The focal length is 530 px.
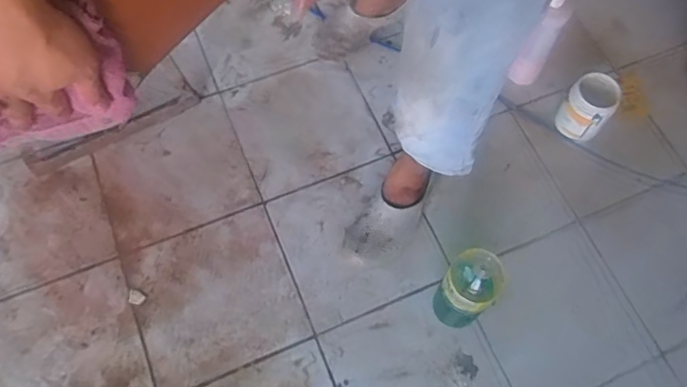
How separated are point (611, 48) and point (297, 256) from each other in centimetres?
100.0

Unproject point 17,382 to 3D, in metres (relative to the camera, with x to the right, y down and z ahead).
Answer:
(-0.610, 0.357, 1.026)

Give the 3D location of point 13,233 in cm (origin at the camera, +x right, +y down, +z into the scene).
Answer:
(-68.3, 8.4, 114.2)

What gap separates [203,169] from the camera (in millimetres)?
1173

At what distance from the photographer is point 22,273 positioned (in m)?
1.11

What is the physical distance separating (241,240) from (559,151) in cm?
74.9

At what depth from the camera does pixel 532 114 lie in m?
1.25

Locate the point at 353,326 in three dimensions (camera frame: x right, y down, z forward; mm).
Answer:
(21, 264, 1042)

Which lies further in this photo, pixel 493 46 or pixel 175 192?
pixel 175 192

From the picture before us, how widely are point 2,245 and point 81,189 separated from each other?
0.613 ft

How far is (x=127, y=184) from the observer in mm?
1169

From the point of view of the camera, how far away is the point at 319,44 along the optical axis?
1313mm

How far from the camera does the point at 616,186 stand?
116.5 centimetres

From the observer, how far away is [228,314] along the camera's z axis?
1057mm

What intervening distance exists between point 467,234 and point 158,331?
2.128 feet

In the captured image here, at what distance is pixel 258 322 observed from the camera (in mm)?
1049

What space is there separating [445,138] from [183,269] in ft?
2.07

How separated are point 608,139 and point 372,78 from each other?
57.9 cm

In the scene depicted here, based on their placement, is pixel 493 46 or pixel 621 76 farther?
pixel 621 76

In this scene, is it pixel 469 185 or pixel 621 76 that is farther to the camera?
pixel 621 76

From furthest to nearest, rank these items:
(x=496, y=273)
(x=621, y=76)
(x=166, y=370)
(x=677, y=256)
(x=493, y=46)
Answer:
1. (x=621, y=76)
2. (x=677, y=256)
3. (x=166, y=370)
4. (x=496, y=273)
5. (x=493, y=46)

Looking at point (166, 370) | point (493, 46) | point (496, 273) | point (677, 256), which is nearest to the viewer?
point (493, 46)

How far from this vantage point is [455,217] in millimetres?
1116
